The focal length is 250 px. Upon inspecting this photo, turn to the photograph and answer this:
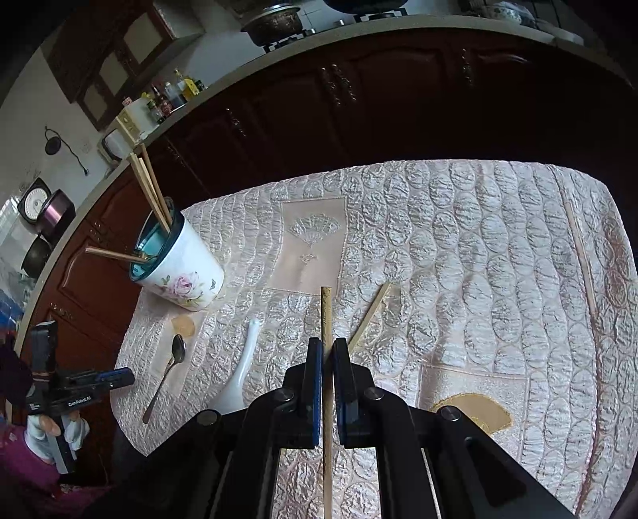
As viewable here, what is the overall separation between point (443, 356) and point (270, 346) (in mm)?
180

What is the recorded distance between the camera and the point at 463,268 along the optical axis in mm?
225

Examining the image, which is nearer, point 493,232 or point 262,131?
point 493,232

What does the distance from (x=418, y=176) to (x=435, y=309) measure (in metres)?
0.158

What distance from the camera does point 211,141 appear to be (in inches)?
33.75

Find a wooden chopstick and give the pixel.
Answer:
(326,304)

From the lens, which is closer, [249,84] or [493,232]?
[493,232]

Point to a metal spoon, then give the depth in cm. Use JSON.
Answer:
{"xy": [178, 353], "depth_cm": 30.6}

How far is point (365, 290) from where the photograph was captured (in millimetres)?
259

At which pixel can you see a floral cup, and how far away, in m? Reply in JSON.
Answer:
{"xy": [184, 272], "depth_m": 0.291}

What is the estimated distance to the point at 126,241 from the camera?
1027 mm

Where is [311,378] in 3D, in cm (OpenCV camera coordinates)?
(-0.4, 3.6, 8.9)

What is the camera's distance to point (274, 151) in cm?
88.1

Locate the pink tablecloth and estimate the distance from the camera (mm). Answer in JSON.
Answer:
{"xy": [479, 280], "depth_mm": 212}

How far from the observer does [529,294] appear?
178 millimetres

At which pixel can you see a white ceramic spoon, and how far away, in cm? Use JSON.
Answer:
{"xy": [243, 367], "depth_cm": 25.9}

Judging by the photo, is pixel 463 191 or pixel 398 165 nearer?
pixel 463 191

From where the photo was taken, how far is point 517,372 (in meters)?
0.152

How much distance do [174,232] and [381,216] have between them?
0.259m

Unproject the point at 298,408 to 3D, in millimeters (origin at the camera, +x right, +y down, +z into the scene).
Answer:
(-8, 42, 76)

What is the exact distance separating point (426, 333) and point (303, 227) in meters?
0.214

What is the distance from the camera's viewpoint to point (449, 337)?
197 millimetres
